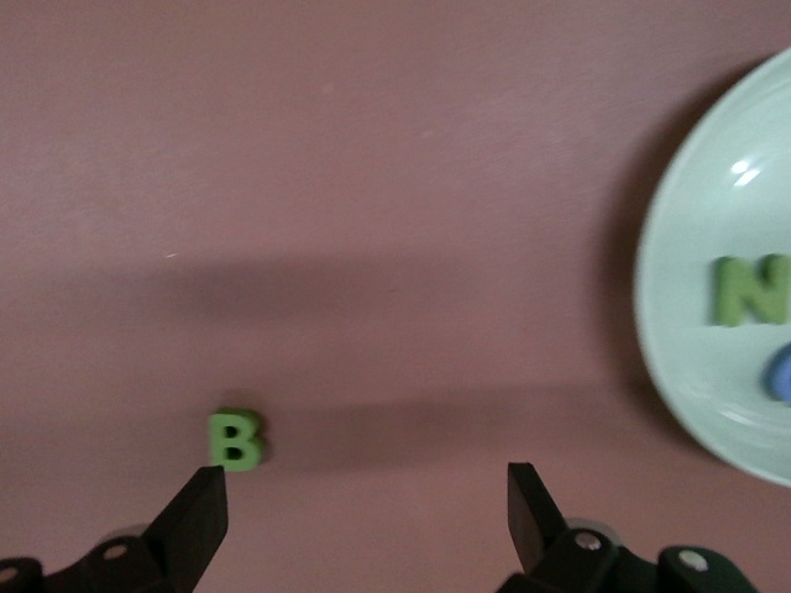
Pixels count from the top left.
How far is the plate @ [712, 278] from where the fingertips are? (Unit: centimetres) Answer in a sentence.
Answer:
The gap from the gripper tips to the plate @ [712, 278] is around 17.8 cm.
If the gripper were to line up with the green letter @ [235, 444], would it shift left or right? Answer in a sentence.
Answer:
With respect to the fingers, the green letter @ [235, 444] is located on the left.
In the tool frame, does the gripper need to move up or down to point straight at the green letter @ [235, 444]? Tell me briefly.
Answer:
Go down.
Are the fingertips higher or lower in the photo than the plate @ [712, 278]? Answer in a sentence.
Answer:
The fingertips are lower in the photo.
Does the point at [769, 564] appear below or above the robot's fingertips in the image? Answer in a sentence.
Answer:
The point at [769, 564] appears below the robot's fingertips in the image.
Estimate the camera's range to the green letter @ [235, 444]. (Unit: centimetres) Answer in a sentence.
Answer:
From the viewpoint of this photo, the green letter @ [235, 444] is 23.9 cm away.
